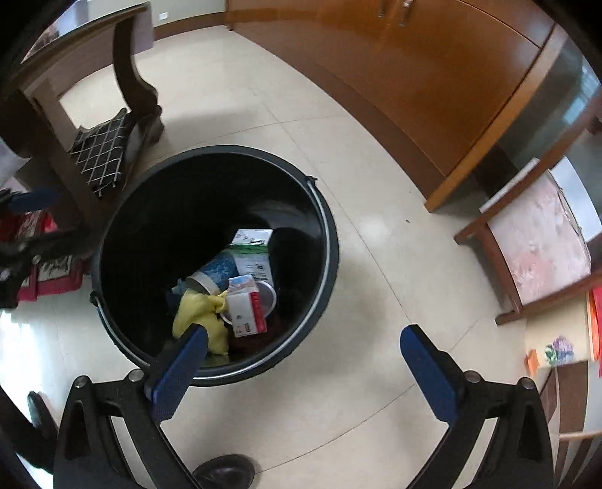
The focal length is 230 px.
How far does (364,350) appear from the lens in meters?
0.40

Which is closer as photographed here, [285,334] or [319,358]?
[285,334]

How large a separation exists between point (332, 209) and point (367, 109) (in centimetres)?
41.4

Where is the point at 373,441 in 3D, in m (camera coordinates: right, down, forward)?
(0.135, 0.351, 0.328)

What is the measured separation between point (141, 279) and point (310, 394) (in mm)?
325

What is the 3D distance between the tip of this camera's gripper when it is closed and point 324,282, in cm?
6.2

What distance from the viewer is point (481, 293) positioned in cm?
49.9

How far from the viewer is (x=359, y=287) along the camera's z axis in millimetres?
452

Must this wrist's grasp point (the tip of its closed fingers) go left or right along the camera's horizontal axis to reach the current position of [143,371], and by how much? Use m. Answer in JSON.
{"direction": "left", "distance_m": 0.061}

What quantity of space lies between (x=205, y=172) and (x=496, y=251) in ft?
2.14

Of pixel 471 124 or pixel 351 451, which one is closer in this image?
pixel 351 451

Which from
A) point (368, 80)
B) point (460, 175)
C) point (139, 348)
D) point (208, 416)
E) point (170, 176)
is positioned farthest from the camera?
point (368, 80)

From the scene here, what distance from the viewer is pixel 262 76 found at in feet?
2.50

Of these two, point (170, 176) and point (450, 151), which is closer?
point (170, 176)

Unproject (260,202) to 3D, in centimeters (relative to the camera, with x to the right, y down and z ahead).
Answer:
(-5.6, -7.4, 29.2)

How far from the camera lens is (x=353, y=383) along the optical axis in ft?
1.23

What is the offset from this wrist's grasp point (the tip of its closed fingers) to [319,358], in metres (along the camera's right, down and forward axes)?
(0.027, 0.141, 0.256)

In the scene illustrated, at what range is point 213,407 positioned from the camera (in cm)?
32.3

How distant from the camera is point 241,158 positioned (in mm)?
235

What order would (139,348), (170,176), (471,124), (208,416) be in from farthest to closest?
1. (471,124)
2. (208,416)
3. (170,176)
4. (139,348)

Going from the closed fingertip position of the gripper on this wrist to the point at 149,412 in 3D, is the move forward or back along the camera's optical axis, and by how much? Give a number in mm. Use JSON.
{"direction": "back", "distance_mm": 82}

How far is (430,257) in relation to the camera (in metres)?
0.51

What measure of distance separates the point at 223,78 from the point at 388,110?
2.346 feet

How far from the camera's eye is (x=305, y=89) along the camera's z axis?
0.75 m

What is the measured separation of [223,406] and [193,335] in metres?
0.34

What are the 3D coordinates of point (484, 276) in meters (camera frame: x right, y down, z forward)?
(0.528, 0.050, 0.524)

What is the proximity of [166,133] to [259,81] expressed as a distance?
0.47 metres
